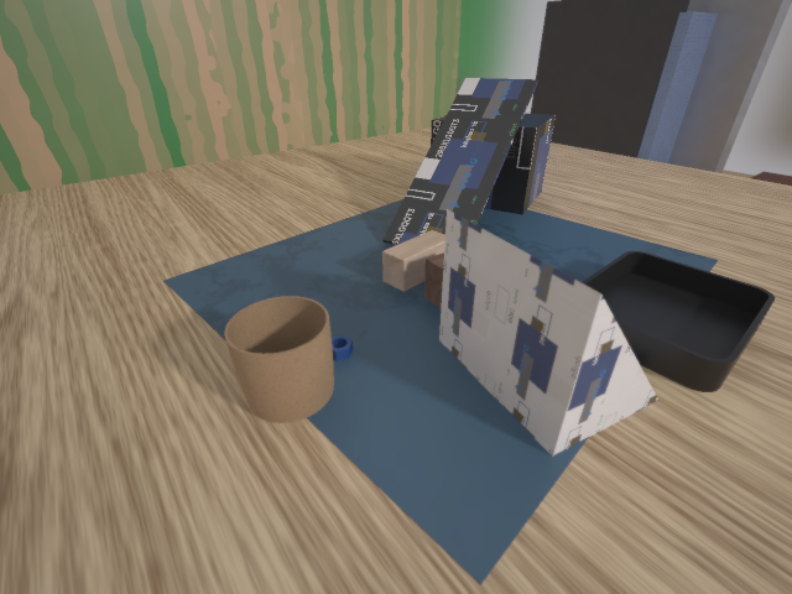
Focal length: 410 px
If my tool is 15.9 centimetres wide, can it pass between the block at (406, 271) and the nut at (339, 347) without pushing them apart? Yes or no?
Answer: No
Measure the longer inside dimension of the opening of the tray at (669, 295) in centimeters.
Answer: Around 11.8 centimetres
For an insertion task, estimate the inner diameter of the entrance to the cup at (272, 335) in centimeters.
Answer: Around 5.4 centimetres
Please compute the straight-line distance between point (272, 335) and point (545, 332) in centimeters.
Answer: Around 16.5 centimetres
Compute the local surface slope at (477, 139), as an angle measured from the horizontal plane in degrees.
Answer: Around 33 degrees
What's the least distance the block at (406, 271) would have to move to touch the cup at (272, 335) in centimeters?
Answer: Around 10.9 centimetres
